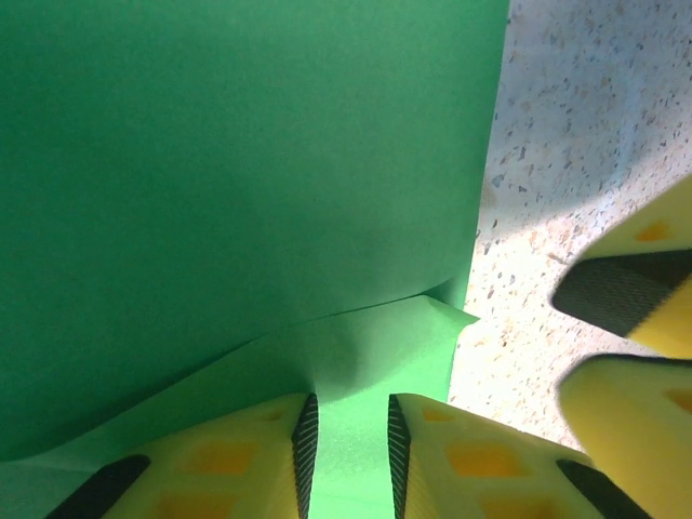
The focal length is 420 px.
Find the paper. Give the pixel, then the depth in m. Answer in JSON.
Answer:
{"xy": [357, 346], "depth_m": 0.091}

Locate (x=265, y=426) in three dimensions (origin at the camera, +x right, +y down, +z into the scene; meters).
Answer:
(-0.014, 0.029, 0.073)

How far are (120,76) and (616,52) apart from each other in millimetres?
123

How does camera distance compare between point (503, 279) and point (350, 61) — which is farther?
point (503, 279)

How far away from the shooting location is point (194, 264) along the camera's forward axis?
0.206 feet

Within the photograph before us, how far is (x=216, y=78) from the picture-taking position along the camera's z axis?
2.15 inches

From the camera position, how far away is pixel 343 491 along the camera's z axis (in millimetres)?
112

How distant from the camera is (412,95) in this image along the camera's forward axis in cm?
7.5

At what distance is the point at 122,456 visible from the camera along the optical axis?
0.214 feet

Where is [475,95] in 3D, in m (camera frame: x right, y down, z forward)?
(0.026, -0.033, 0.085)

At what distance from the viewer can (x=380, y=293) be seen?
0.294ft

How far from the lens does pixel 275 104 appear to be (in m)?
0.061

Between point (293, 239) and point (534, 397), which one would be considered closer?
point (293, 239)

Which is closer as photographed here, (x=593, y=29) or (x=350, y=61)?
(x=350, y=61)

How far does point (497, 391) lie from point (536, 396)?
3.6cm

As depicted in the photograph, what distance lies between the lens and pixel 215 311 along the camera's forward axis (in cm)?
6.8

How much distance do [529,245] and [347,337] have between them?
0.222 feet

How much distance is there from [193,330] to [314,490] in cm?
6.2
